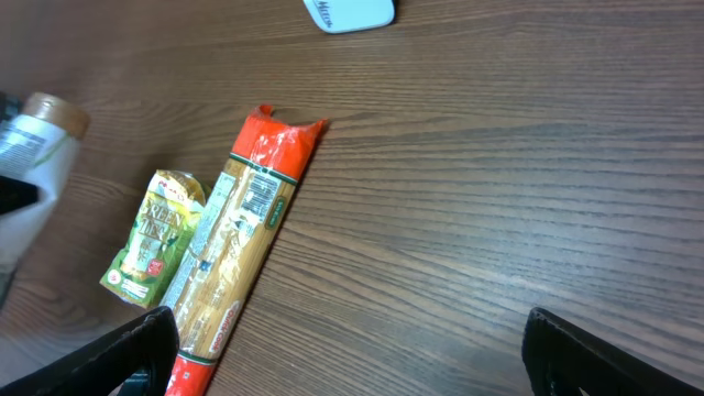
I need the approach-axis distance from the fingertips to the packet at 143,268.
A: 603 mm
B: 210 mm
C: 356 mm
D: 1021 mm
B
side-to-side offset of the packet at 143,268 from fingertips
A: left: 201 mm
B: right: 201 mm
A
